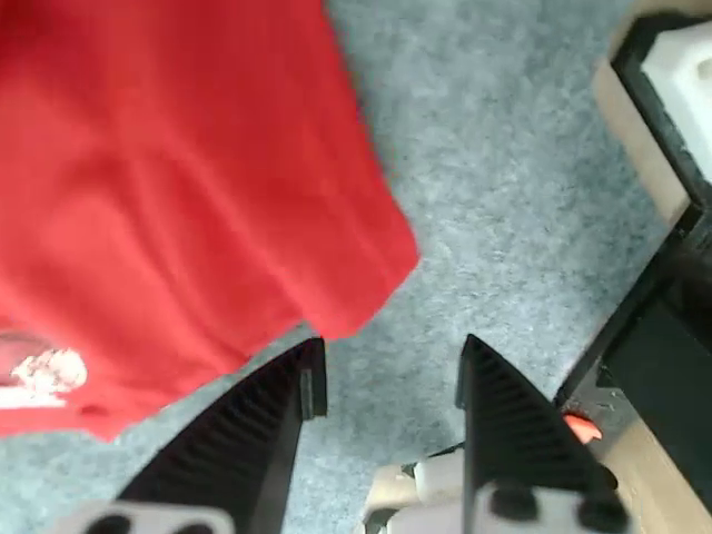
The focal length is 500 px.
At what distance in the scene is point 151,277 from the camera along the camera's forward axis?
0.551ft

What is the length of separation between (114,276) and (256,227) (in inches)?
2.03

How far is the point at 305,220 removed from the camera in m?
0.162

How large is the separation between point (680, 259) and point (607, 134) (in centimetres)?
5.6

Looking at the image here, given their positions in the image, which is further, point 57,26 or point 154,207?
point 154,207

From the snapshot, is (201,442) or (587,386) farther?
(587,386)

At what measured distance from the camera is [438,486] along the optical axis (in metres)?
0.213

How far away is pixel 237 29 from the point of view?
13.3 cm

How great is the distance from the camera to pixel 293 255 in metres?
0.168

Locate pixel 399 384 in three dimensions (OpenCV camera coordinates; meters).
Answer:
(0.018, 0.047, 0.200)

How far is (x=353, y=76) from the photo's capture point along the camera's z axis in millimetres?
141

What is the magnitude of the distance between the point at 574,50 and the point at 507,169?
0.121 feet

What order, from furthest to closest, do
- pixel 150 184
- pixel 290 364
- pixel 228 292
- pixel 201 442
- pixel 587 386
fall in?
pixel 587 386
pixel 228 292
pixel 150 184
pixel 290 364
pixel 201 442

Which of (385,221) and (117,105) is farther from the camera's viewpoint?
(385,221)

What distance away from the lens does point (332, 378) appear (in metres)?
0.198

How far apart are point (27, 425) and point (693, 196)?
25.4cm

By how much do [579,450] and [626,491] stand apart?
7.29 inches

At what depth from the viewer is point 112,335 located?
177 millimetres

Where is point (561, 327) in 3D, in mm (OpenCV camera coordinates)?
(78, 23, 190)

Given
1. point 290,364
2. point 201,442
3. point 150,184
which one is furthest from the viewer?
point 150,184

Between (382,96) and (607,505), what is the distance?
0.114 meters

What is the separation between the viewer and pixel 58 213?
0.510 feet

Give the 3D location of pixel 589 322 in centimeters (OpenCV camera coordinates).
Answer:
(8.8, 2.0, 18.9)
